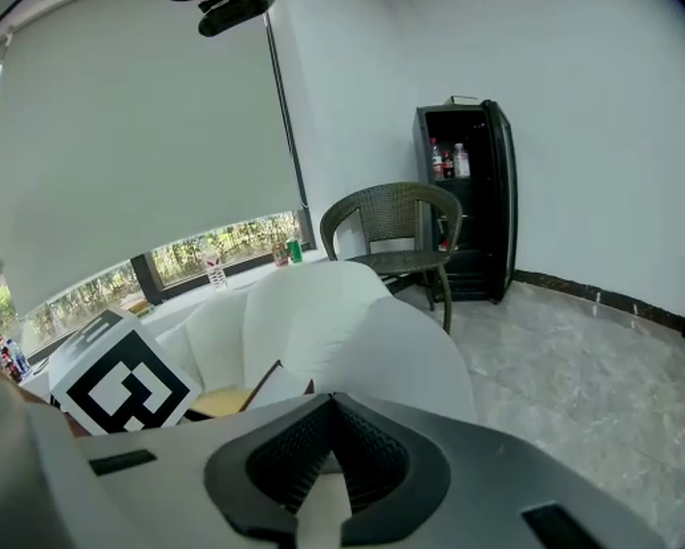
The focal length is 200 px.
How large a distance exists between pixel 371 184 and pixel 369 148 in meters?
0.211

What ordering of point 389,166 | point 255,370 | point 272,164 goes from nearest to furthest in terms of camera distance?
point 255,370
point 272,164
point 389,166

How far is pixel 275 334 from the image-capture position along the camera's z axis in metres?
0.478

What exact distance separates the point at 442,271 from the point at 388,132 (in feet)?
3.380

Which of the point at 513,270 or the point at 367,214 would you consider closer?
the point at 367,214

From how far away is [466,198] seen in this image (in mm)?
968

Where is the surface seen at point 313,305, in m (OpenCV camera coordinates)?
(-0.063, 0.068, 0.438)

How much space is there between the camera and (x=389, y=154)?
45.10 inches

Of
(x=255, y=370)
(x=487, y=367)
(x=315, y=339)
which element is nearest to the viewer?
(x=315, y=339)

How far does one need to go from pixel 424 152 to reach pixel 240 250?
110.5 centimetres

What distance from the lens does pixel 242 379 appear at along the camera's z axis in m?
0.502

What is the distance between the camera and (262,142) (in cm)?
92.5

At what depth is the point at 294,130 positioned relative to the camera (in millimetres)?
995

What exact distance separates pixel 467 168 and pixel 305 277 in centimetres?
98.8

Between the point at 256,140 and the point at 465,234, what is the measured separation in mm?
1263

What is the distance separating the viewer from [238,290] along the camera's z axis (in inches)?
24.95

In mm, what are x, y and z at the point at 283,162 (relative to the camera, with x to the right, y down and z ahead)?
(-314, -615, 1010)

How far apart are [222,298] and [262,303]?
17.1 cm

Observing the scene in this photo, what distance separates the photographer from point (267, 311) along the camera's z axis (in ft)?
1.719

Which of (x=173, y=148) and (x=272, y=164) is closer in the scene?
(x=173, y=148)

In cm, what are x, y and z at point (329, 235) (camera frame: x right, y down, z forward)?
(-5.2, -16.1, 82.9)

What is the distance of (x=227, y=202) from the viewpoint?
878mm

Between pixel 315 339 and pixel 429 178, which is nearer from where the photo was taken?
pixel 315 339
